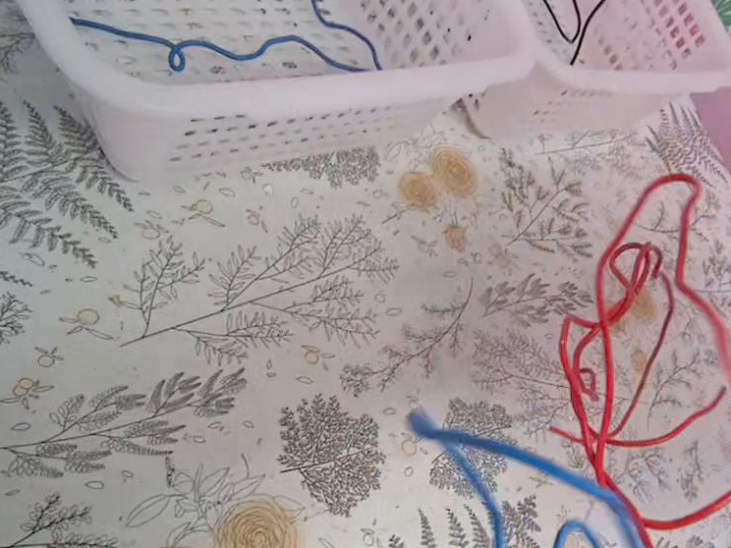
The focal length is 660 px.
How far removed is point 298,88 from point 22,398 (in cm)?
17.3

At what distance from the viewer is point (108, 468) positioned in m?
0.313

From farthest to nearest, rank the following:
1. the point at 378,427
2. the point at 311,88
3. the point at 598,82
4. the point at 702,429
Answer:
the point at 702,429
the point at 598,82
the point at 378,427
the point at 311,88

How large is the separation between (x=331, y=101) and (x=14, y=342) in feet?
0.565

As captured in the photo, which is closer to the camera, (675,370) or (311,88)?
(311,88)

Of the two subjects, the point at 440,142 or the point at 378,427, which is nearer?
the point at 378,427

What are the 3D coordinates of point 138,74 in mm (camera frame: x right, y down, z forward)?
(-117, -96, 417)

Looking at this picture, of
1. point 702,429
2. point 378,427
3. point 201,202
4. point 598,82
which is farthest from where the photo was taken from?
point 702,429

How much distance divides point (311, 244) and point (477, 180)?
154 mm

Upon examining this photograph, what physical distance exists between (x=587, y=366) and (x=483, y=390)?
9.7 centimetres

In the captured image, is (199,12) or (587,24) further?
(587,24)

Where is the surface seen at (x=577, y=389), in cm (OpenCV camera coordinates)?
(14.9, 7.5, 44.1)

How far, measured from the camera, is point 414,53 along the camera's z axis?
47.4cm

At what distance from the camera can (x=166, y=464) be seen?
322mm

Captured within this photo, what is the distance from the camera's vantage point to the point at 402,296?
425 millimetres

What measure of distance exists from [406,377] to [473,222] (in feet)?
0.451

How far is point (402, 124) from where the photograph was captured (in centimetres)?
43.7

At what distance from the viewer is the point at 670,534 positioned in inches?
16.35

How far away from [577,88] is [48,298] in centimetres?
32.3

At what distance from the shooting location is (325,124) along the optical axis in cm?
38.6

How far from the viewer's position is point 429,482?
367mm

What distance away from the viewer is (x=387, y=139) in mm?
462

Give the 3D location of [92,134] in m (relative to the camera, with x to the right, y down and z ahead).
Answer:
(-0.135, -0.062, 0.396)
